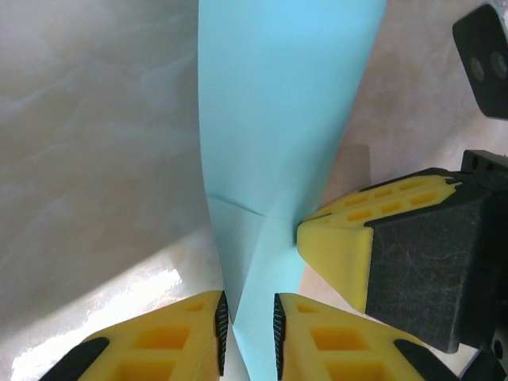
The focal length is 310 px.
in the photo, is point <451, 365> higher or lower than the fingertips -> In the photo, point <451, 365> appears lower than the fingertips.
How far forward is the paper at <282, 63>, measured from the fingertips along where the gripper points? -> Around 6.4 centimeters to go.
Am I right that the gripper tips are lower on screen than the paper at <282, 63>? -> Yes.
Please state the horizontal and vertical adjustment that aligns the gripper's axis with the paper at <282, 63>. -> It's 1.2 centimeters right and 6.4 centimeters up.
